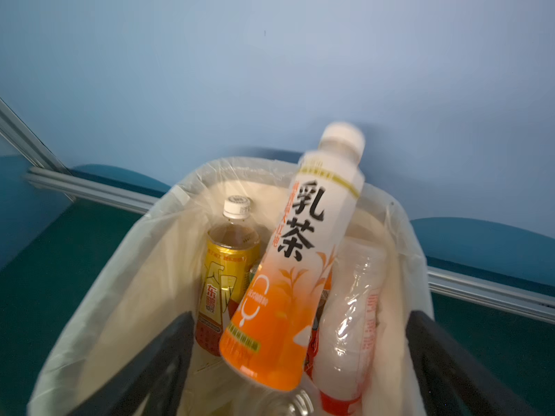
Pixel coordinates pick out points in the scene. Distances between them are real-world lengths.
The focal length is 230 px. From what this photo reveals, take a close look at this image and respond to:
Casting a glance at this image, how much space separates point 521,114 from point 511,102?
1.8 centimetres

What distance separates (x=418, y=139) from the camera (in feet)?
0.850

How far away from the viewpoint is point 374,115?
25.5cm

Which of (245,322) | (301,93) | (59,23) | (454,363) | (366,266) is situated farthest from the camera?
(59,23)

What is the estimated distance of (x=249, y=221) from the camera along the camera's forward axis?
291mm

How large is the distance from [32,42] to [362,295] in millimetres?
526

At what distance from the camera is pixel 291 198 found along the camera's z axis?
21.2cm

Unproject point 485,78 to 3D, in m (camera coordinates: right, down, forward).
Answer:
(0.192, -0.112, 0.192)

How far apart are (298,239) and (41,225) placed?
27.70 inches

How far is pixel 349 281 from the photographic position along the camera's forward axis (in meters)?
0.211

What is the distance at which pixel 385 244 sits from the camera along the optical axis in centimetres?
21.3

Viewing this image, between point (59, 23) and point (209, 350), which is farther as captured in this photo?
point (59, 23)

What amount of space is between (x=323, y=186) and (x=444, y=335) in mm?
142

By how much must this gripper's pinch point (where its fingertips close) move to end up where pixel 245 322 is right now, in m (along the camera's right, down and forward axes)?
(-0.029, 0.031, 0.077)

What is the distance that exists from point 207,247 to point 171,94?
210 mm

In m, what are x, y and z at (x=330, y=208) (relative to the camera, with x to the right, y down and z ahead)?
(0.046, 0.000, 0.199)

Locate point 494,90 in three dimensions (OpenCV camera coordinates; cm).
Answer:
(20.5, -10.3, 19.7)

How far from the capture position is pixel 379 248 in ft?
0.699

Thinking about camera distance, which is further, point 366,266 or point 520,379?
point 520,379

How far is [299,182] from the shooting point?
8.38 inches

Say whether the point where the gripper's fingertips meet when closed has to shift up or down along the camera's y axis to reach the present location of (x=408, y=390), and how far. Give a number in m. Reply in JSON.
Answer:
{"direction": "down", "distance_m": 0.062}

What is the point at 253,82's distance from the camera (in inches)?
10.78

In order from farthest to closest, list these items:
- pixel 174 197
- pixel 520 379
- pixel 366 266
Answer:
pixel 520 379
pixel 174 197
pixel 366 266

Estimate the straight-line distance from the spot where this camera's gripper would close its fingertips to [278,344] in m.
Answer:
0.082

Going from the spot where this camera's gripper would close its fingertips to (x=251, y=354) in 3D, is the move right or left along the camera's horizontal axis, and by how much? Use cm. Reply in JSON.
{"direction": "left", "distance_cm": 2.3}

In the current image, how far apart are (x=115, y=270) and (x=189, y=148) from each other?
252mm

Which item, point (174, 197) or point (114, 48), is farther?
point (114, 48)
